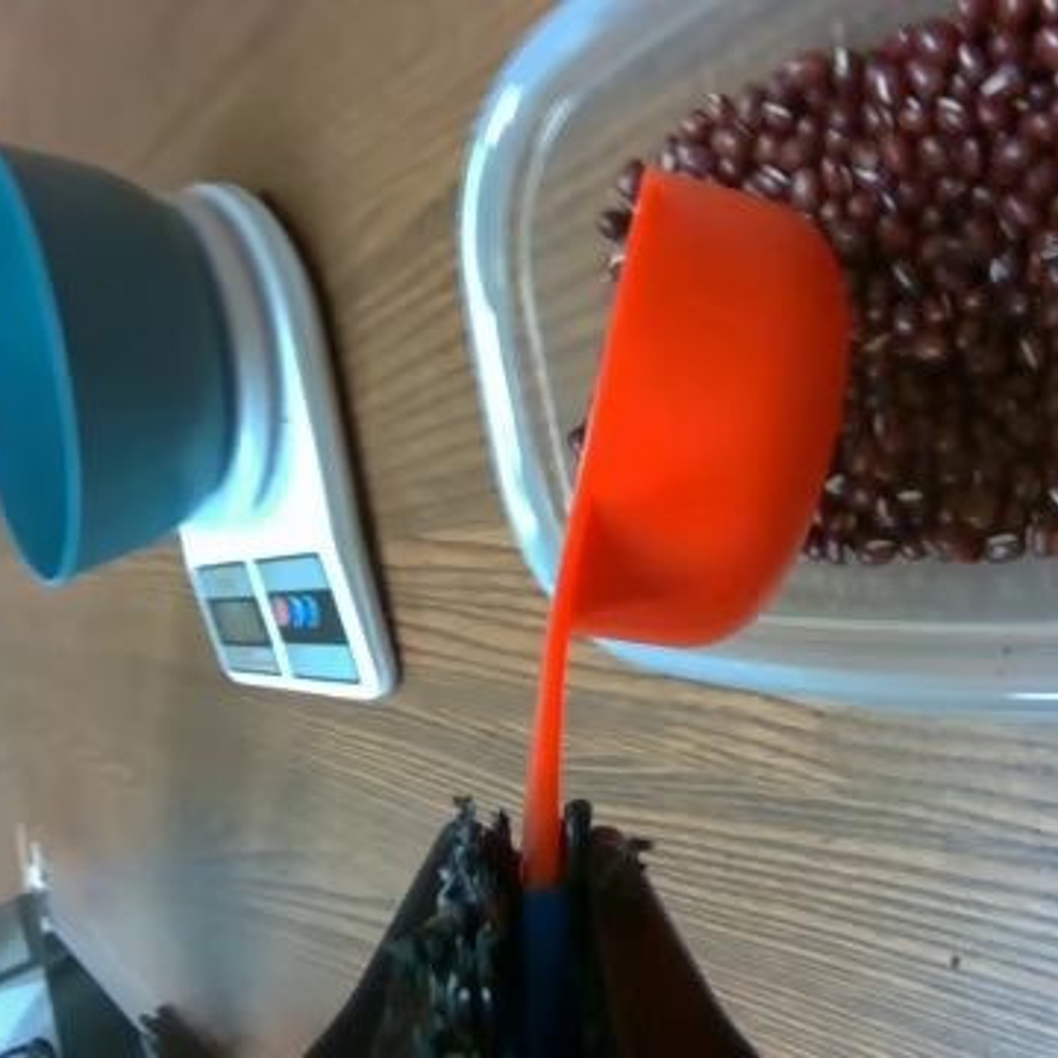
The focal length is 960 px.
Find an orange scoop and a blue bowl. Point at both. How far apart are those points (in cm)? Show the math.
Orange scoop: pixel (718, 412), depth ≈ 10.3 cm
Blue bowl: pixel (83, 295), depth ≈ 30.2 cm
Offset in the image plane ≈ 18.0 cm
Depth offset = 30.2 - 10.3 = 19.9 cm
Total distance = √(offset in the image plane² + depth offset²) = √(18.0² + 19.9²) = 26.8 cm
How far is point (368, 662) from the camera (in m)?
0.369
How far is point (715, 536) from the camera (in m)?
0.107
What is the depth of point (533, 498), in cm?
18.6
